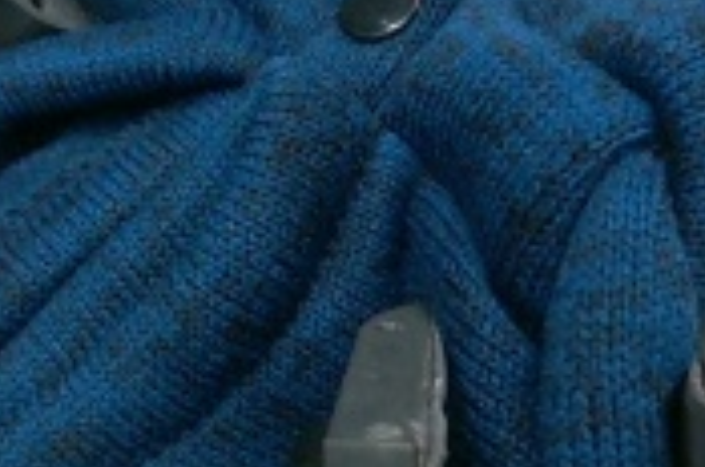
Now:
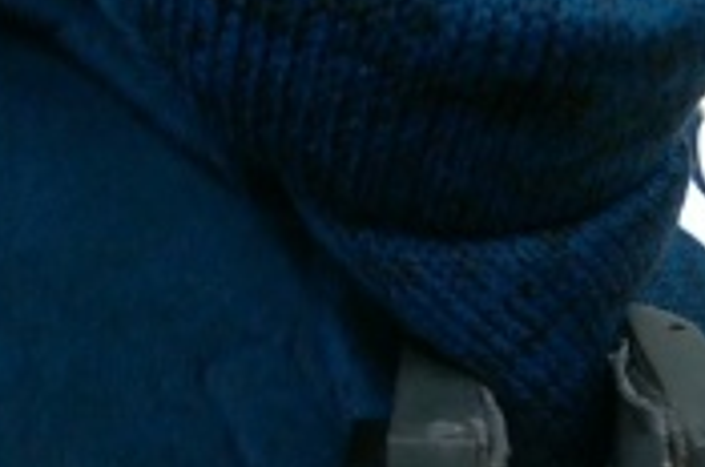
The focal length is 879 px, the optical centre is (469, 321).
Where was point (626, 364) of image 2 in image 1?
on the gripper
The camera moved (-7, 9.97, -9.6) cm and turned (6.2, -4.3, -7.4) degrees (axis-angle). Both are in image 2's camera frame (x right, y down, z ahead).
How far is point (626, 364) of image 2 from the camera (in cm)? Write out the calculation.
In image 1: it moves with the camera, so can't triangulate
Estimated depth ≈ 9.6 cm
